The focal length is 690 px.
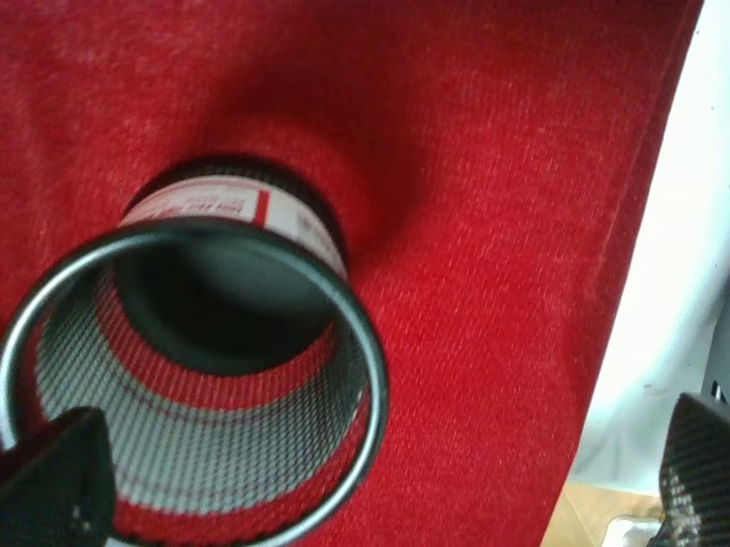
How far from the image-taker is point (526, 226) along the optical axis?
260mm

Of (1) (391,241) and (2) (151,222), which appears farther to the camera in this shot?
(1) (391,241)

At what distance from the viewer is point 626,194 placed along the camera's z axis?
10.28 inches

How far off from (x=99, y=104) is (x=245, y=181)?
0.069 metres

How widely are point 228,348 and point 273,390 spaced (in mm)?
27

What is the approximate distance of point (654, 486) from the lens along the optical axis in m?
0.531

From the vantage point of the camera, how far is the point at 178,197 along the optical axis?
0.599 feet

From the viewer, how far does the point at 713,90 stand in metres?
0.428

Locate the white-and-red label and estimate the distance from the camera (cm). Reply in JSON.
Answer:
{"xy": [217, 207], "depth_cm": 16.9}

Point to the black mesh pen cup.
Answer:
(228, 456)

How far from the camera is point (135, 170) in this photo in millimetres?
240

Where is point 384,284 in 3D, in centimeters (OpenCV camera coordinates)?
(0.8, 0.6, 26.3)

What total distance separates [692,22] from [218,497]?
0.220 meters

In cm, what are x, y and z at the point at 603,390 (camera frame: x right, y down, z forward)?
(16.9, 8.5, 49.4)

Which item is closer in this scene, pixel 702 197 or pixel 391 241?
pixel 391 241

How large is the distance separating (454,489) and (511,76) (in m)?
0.172

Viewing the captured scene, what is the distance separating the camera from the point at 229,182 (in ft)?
0.640

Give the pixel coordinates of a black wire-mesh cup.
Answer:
[200, 376]

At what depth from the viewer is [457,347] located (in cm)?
27.6

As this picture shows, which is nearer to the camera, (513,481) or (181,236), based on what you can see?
(181,236)
